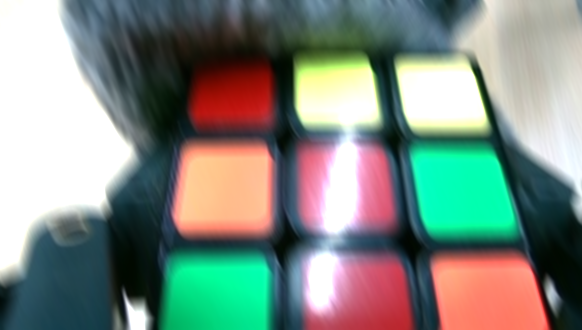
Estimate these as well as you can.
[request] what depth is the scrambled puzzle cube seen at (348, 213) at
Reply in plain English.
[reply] 0.075 metres.
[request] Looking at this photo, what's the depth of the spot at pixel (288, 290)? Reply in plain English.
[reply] I'd say 0.067 metres.
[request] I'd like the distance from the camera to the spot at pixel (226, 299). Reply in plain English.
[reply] 0.067 metres.
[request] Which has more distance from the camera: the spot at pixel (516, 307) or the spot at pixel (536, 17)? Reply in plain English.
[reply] Farther: the spot at pixel (536, 17)
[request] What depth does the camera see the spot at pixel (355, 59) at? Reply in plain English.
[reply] Close to 0.095 metres.
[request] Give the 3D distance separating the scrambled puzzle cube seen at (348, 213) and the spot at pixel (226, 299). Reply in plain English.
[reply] That's roughly 0.027 metres.
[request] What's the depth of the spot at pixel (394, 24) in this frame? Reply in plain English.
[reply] Around 0.091 metres.
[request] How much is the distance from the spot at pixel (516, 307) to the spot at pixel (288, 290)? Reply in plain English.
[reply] The distance is about 0.038 metres.
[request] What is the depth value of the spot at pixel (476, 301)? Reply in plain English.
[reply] 0.066 metres or so.
